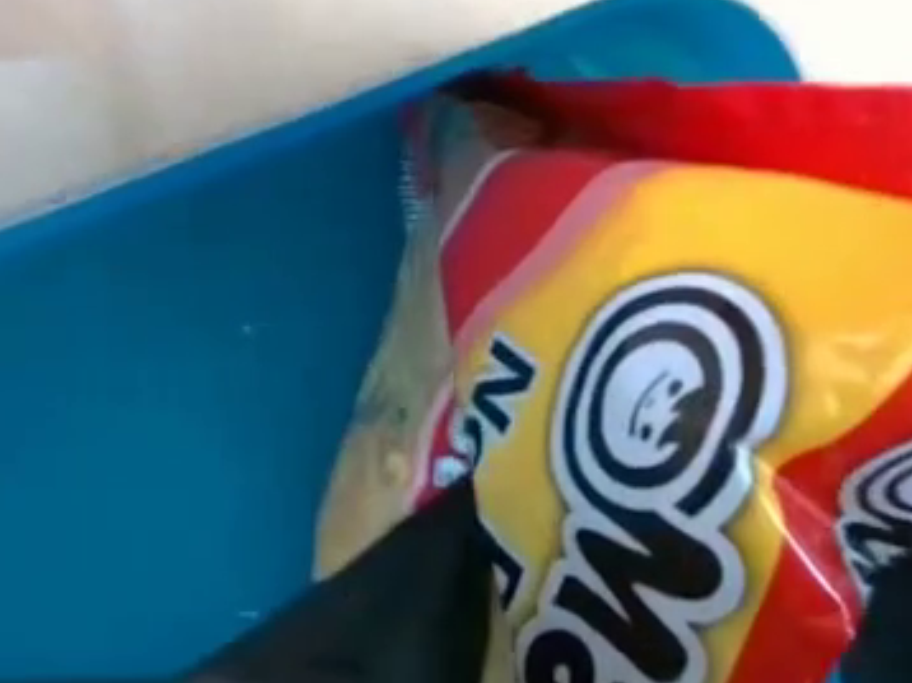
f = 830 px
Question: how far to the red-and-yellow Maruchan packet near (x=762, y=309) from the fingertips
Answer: 4.8 centimeters in a straight line.

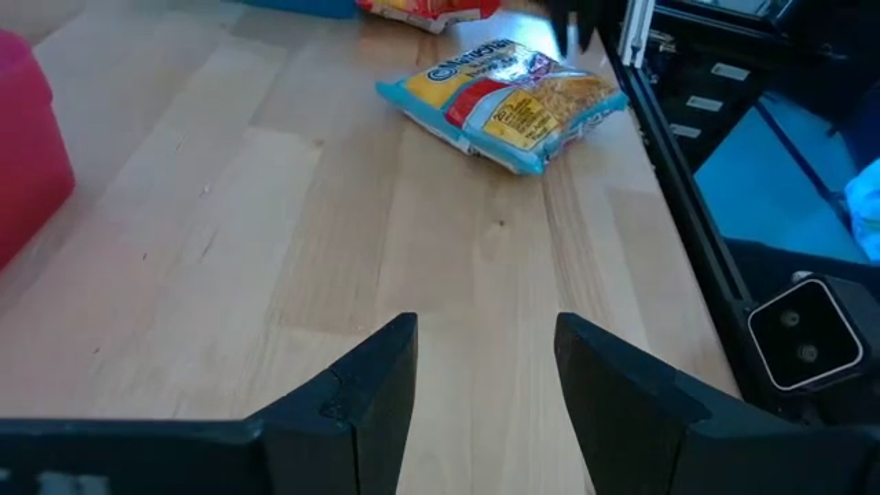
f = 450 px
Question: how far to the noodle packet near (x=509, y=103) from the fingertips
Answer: 20.5 centimeters in a straight line.

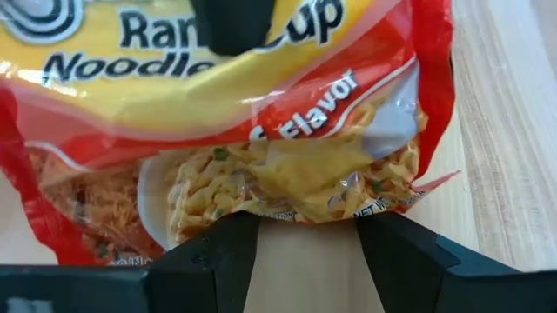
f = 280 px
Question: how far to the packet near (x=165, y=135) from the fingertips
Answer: 6.3 centimeters in a straight line.

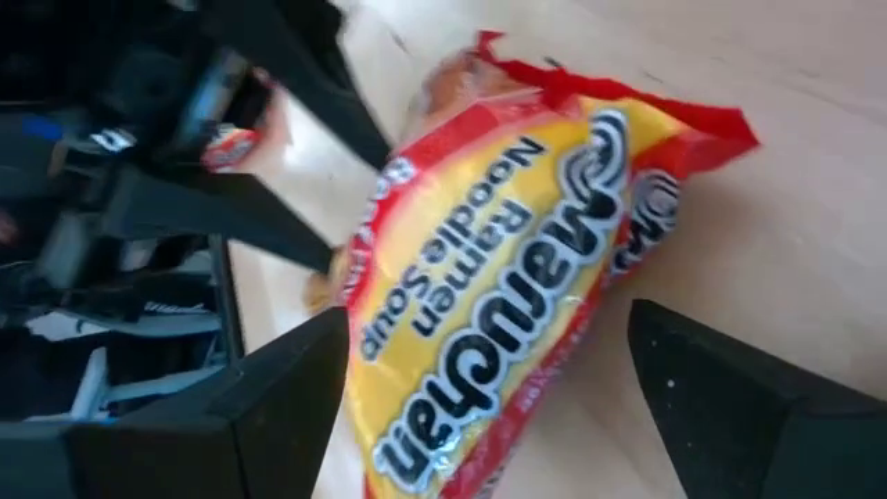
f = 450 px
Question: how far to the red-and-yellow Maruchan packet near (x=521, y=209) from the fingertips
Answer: 3.0 centimeters in a straight line.

